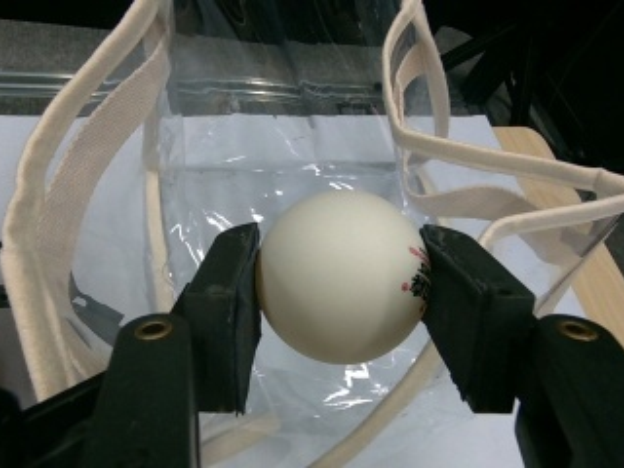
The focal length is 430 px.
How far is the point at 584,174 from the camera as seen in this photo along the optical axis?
17.5cm

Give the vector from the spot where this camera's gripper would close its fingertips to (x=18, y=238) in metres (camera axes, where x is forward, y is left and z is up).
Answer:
(0.007, 0.091, 0.005)

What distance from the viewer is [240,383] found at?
3.05 inches

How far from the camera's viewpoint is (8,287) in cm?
11.3

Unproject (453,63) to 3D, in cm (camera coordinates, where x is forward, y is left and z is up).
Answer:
(130.5, -43.5, 52.5)

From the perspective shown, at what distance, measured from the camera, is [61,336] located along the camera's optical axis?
0.119 meters

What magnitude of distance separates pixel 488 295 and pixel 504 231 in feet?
0.324

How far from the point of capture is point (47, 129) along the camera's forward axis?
0.132 meters

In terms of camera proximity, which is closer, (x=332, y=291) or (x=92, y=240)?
(x=332, y=291)

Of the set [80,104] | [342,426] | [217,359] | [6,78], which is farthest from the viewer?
[6,78]

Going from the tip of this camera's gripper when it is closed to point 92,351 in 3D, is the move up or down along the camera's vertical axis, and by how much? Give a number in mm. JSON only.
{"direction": "down", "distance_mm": 32}

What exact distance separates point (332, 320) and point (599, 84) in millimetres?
1504

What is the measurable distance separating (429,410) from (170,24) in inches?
11.38

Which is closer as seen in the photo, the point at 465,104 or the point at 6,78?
the point at 6,78

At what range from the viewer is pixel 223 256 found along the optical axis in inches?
3.41

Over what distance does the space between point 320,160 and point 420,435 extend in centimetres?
23.3

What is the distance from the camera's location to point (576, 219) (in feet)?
0.539

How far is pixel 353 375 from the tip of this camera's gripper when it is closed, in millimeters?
213

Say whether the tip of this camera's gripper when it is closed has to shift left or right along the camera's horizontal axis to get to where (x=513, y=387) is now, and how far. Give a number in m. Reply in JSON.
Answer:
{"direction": "right", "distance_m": 0.029}

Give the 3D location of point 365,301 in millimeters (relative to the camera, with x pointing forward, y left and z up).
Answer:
(83, -10, -13)

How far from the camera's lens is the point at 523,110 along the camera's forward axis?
130.4 centimetres

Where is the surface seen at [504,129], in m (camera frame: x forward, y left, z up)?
(0.508, -0.230, 0.125)

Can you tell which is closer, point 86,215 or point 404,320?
point 404,320

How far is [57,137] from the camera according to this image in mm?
135

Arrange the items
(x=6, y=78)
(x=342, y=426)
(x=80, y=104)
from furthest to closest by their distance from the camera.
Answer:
(x=6, y=78) > (x=342, y=426) > (x=80, y=104)

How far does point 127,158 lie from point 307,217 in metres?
0.286

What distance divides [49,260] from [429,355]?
0.135 m
